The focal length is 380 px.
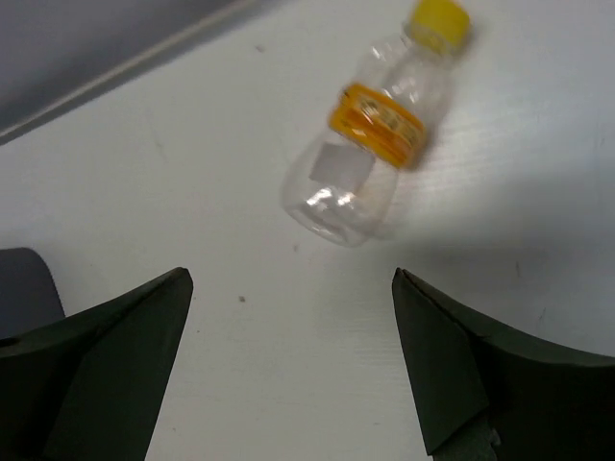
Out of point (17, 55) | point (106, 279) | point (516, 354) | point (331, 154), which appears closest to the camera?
point (516, 354)

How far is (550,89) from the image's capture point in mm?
209

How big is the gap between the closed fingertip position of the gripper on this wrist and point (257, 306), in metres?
0.185

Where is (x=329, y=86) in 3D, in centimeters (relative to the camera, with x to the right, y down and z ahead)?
(1.5, -10.6, 26.6)

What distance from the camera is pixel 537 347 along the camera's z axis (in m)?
0.076

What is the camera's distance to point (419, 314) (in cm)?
11.8

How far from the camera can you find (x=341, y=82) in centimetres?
26.1

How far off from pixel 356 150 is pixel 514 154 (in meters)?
0.098

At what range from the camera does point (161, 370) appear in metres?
0.121

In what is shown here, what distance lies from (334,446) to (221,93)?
0.307 meters

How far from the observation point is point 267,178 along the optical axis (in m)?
0.301

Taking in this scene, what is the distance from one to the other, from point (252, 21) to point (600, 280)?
292 millimetres

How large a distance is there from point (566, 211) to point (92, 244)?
43.9 centimetres

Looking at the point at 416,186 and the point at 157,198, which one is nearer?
the point at 416,186

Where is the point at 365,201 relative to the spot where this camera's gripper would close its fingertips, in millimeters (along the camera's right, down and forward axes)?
(46, -41, 112)

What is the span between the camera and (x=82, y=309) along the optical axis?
44.5cm

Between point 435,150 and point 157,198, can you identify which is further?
point 157,198

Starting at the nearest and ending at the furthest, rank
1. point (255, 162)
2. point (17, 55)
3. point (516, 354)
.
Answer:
point (516, 354) → point (255, 162) → point (17, 55)

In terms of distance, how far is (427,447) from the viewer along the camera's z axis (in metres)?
0.111

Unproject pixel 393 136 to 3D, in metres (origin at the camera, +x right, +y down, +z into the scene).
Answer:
(0.046, -0.054, 0.204)

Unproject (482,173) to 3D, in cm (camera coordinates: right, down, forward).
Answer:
(10.8, -3.9, 23.1)

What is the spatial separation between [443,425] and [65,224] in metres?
0.466

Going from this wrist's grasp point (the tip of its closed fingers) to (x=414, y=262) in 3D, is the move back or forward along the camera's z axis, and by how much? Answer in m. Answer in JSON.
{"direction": "forward", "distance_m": 0.109}

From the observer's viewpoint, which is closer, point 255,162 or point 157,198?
point 255,162

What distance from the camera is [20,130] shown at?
0.448 meters

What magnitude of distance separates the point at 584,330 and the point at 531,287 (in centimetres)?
3.7

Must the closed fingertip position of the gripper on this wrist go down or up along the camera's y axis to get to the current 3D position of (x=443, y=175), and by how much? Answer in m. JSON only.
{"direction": "up", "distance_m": 0.056}
